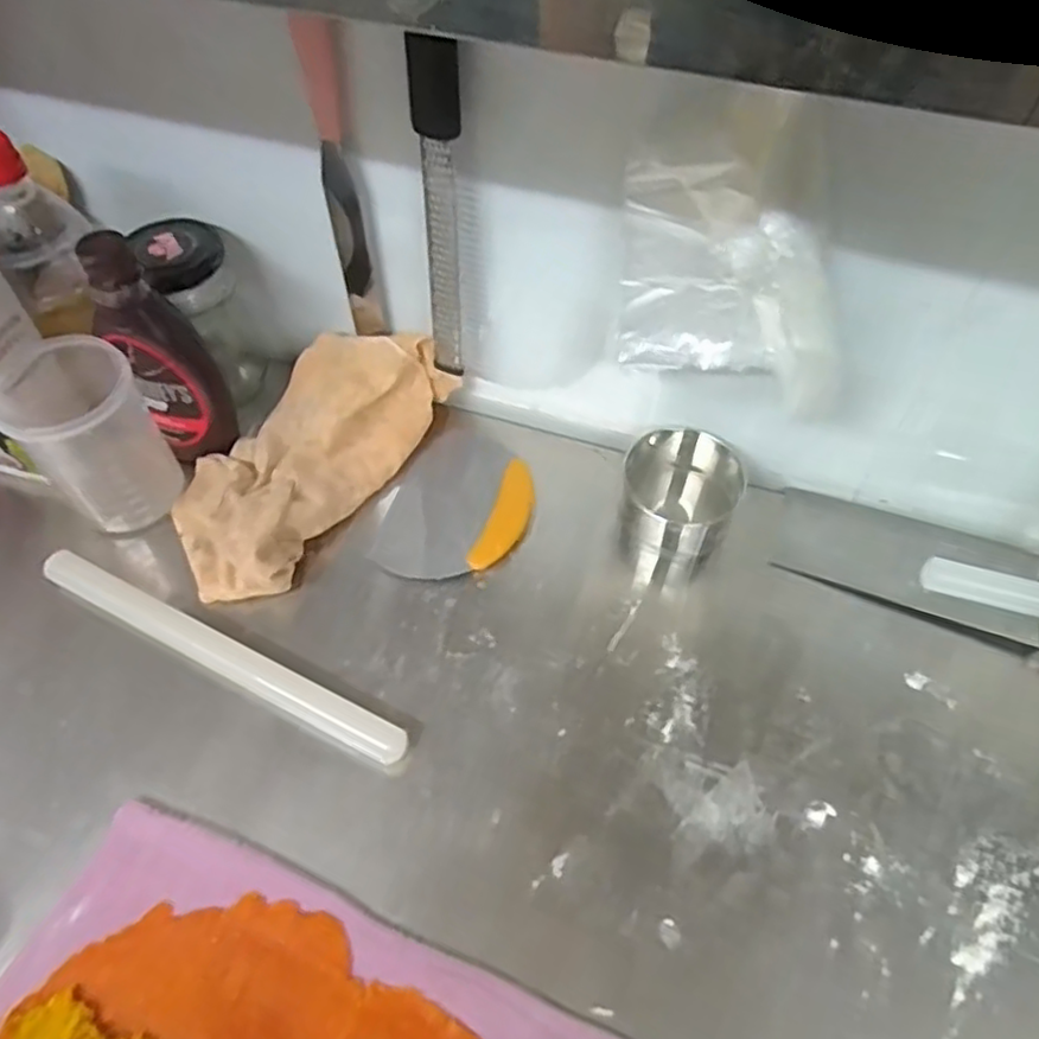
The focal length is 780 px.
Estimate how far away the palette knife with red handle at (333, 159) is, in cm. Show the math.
Endpoints: (308, 14), (378, 334)
Physical span ≈ 25.3 cm
Span in pixels = √((378 - 308)² + (334 - 14)²) = 328 px
Depth = focal length × physical span / span in pixels = 780 × 25.3 / 328 = 60.2 cm
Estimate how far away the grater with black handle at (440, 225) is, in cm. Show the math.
Endpoints: (430, 36), (458, 376)
Physical span ≈ 24.6 cm
Span in pixels = √((458 - 430)² + (376 - 36)²) = 341 px
Depth = focal length × physical span / span in pixels = 780 × 24.6 / 341 = 56.3 cm
